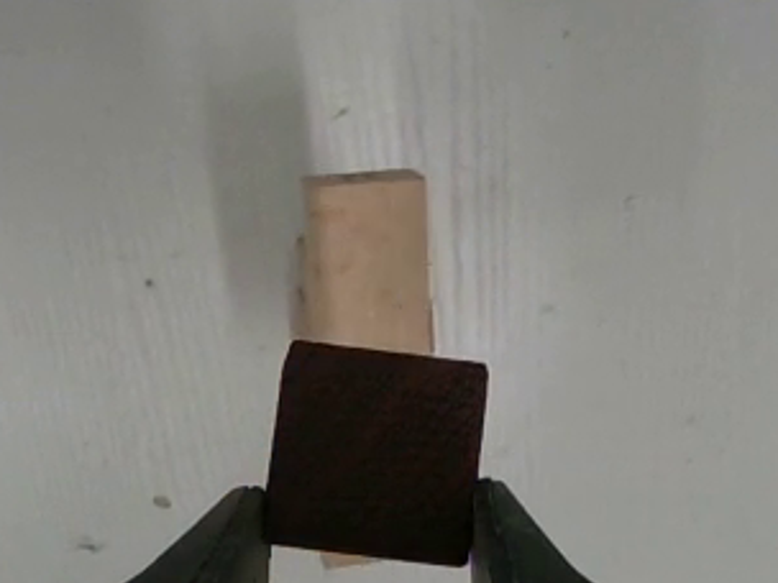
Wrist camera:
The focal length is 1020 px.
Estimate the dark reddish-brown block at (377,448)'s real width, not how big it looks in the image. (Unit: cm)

3 centimeters

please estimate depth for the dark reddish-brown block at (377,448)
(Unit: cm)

14 centimeters

